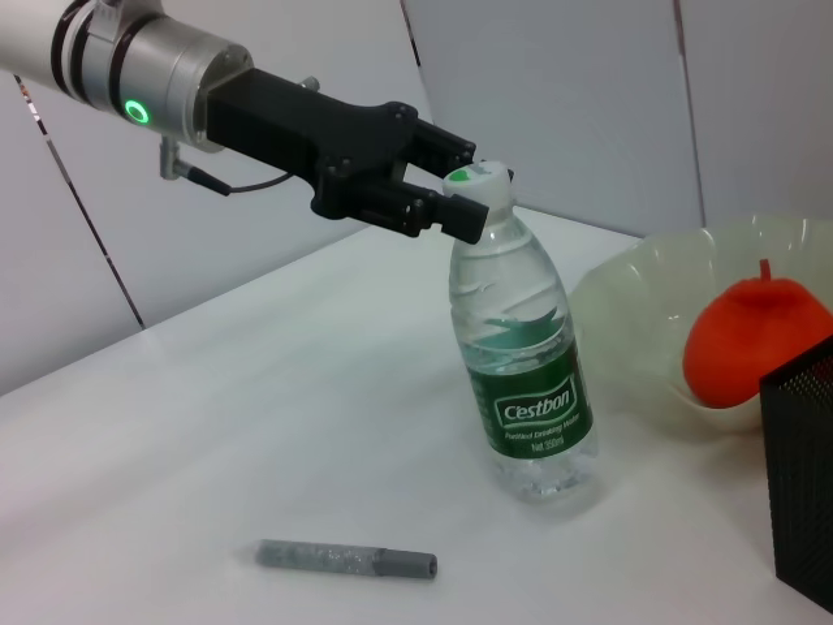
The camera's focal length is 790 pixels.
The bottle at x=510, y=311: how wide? 5.9 cm
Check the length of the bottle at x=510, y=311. 18.4 cm
